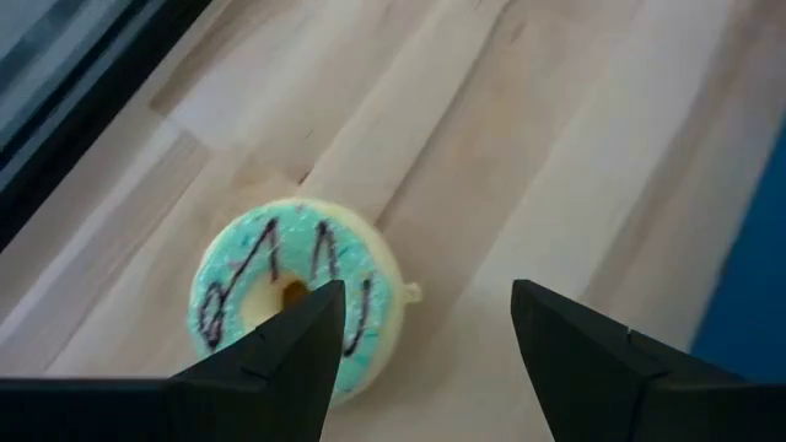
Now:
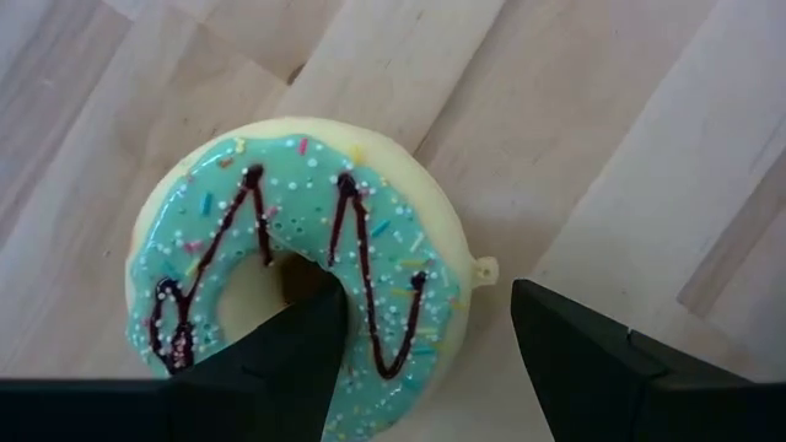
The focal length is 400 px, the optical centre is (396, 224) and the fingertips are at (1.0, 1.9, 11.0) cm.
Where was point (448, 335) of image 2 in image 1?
[388, 325]
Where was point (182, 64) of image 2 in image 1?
[238, 175]
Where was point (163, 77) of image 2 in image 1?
[227, 182]
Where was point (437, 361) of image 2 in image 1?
[380, 343]
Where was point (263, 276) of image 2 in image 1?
[271, 288]
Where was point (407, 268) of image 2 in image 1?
[359, 276]
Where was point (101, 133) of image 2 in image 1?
[187, 212]
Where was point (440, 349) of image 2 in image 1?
[382, 334]
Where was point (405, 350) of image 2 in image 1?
[359, 335]
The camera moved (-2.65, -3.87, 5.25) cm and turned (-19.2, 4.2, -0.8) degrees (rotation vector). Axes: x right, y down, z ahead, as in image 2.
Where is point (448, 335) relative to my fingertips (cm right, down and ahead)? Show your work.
In image 1: (388, 325)
Lens distortion: small
Corrected for the turn = (388, 325) rotated by (19.2, -4.2, 0.8) degrees = (358, 189)
Parallax in y = 189 - 335 = -146 px
Pixels from centre = 189 - 224 = -35 px
Depth = (focal length * move down - pixels from centre * move ahead) / parallax = (400 * (-3.87) - (-35) * 5.25) / (-146) = (-1548 - (-183.75)) / (-146) = -1364.25 / (-146) = 9.3 cm
Right of the camera = (x - centre x) * depth / focal length = (448 - 396) * 9.3 / 400 = 1.2 cm
Down from the camera = (y - centre y) * depth / focal length = (335 - 224) * 9.3 / 400 = 2.6 cm
Offset = (right, down, depth) - fingertips = (1.2, 2.6, 9.3) - (1.0, 1.9, 11.0) = (0.2, 0.7, -1.7) cm
If I closed now, would that point be between the fingertips? yes
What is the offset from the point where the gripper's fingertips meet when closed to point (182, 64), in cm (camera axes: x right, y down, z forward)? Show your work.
In image 1: (238, 175)
Lens distortion: small
Corrected for the turn = (238, 175) rotated by (19.2, -4.2, 0.8) degrees = (185, 20)
Parallax in y = 20 - 64 = -44 px
Pixels from centre = 20 - 224 = -204 px
Depth = (focal length * move down - pixels from centre * move ahead) / parallax = (400 * (-3.87) - (-204) * 5.25) / (-44) = (-1548 - (-1071)) / (-44) = -477 / (-44) = 10.8 cm
Right of the camera = (x - centre x) * depth / focal length = (182 - 396) * 10.8 / 400 = -5.8 cm
Down from the camera = (y - centre y) * depth / focal length = (64 - 224) * 10.8 / 400 = -4.3 cm
Offset = (right, down, depth) - fingertips = (-5.8, -4.3, 10.8) - (1.0, 1.9, 11.0) = (-6.8, -6.2, -0.2) cm
If I closed now, would that point be between the fingertips? no
